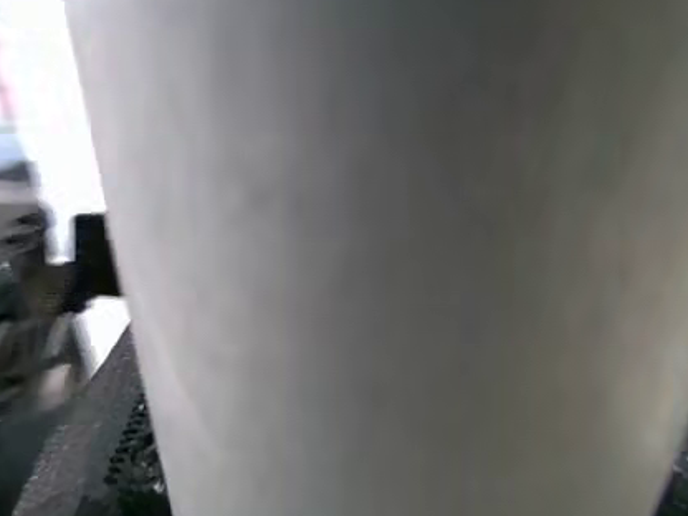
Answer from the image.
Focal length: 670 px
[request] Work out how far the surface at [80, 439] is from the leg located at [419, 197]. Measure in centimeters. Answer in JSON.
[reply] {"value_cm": 4.4}
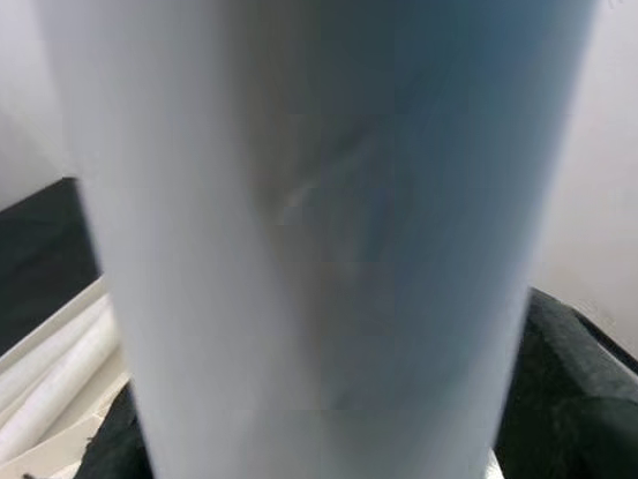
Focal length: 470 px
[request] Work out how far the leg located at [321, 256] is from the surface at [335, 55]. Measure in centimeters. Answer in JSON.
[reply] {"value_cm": 2.1}
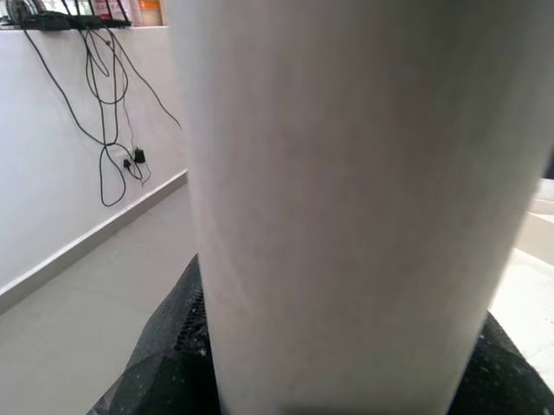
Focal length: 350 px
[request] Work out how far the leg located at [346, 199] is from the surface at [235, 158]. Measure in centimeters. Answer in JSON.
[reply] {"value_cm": 1.6}
